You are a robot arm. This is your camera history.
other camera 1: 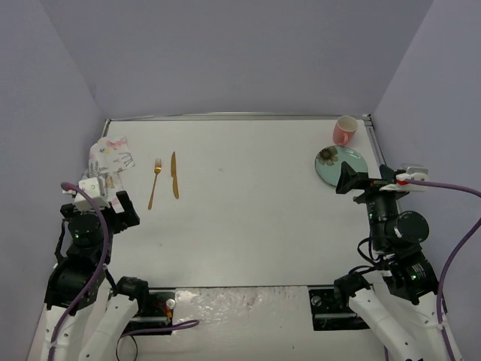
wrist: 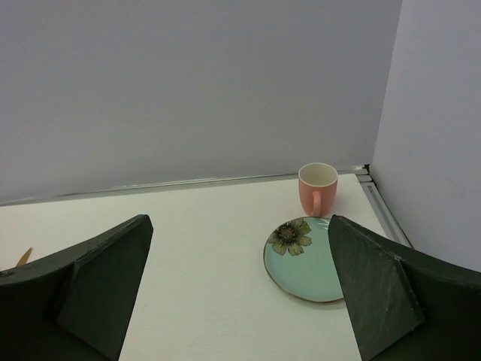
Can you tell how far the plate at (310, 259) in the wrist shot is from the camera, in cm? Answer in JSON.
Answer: {"estimate_cm": 57.6}
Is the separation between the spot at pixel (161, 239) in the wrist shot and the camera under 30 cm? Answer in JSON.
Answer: {"estimate": false}
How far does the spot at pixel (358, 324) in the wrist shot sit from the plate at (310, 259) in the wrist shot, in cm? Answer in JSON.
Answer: {"estimate_cm": 48.6}
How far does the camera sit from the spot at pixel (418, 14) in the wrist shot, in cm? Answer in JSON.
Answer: {"estimate_cm": 51.8}
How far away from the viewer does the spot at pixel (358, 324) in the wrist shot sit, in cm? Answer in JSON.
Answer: {"estimate_cm": 11.1}
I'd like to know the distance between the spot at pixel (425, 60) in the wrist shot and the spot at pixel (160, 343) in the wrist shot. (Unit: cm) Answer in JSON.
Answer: {"estimate_cm": 66.2}
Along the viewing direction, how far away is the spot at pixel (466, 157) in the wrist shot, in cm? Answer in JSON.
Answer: {"estimate_cm": 44.1}
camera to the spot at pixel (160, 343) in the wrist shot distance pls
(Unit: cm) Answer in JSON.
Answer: {"estimate_cm": 48.4}
